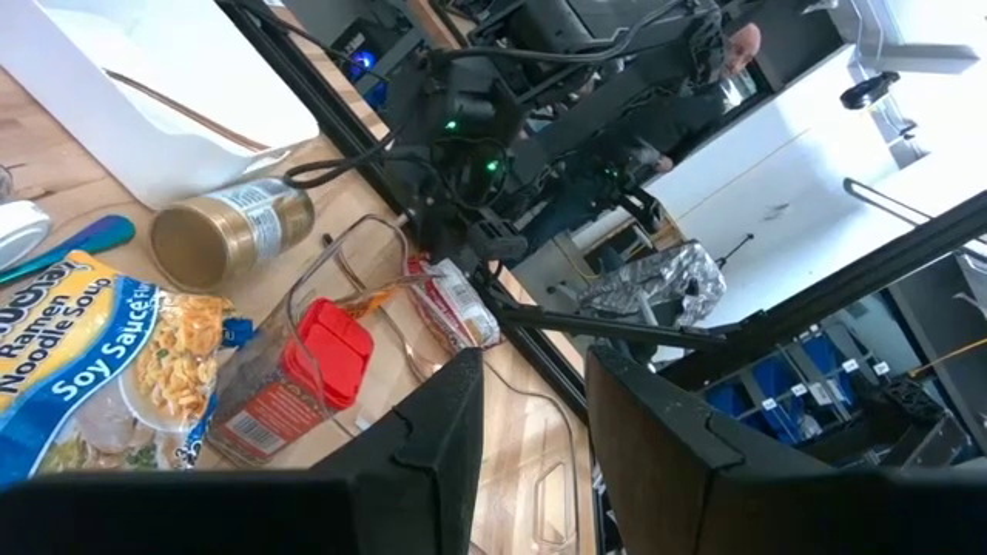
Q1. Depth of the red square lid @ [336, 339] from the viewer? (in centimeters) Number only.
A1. 29.1

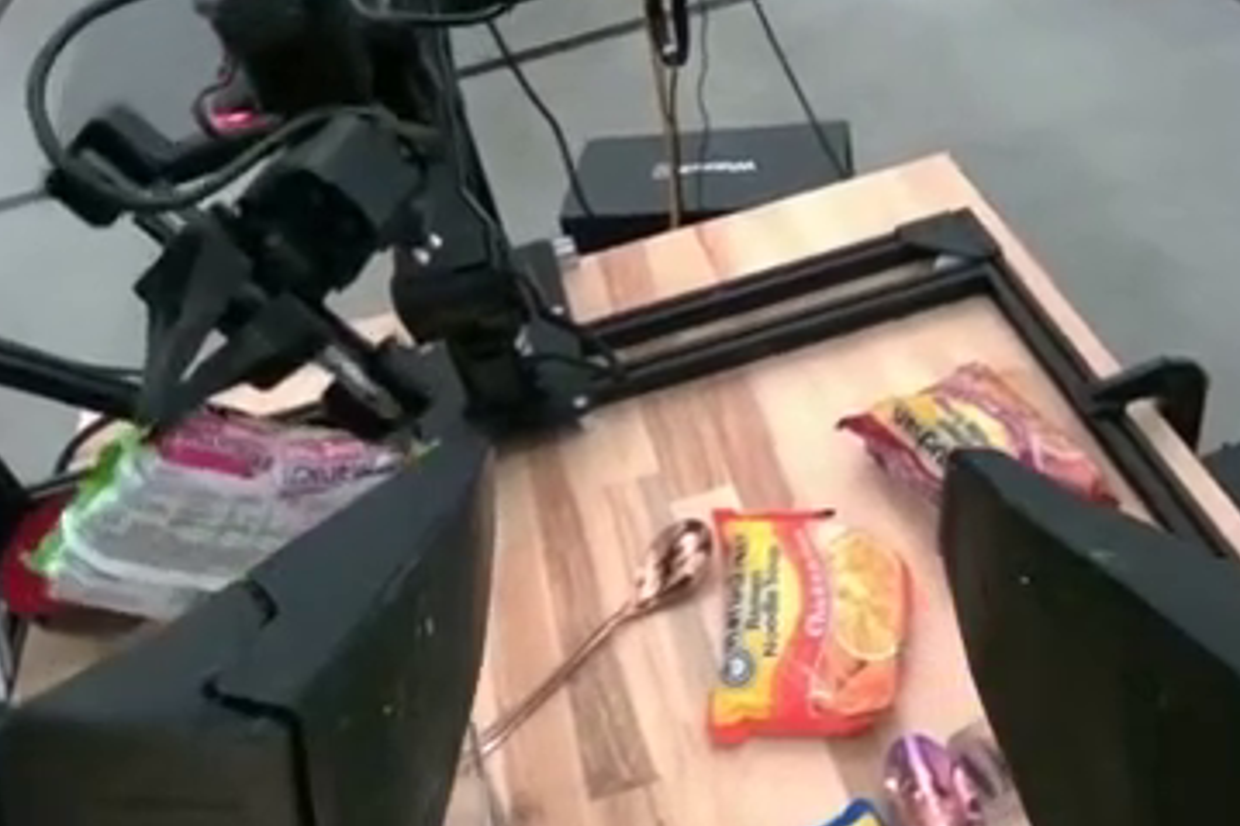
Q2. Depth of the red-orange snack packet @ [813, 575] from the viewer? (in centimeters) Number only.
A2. 63.8

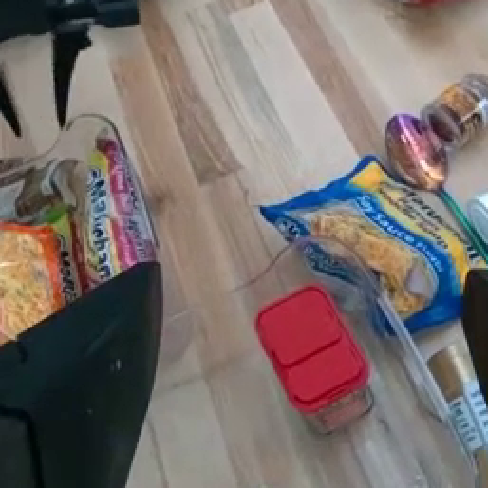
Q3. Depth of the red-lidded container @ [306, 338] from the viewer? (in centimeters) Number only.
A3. 35.1

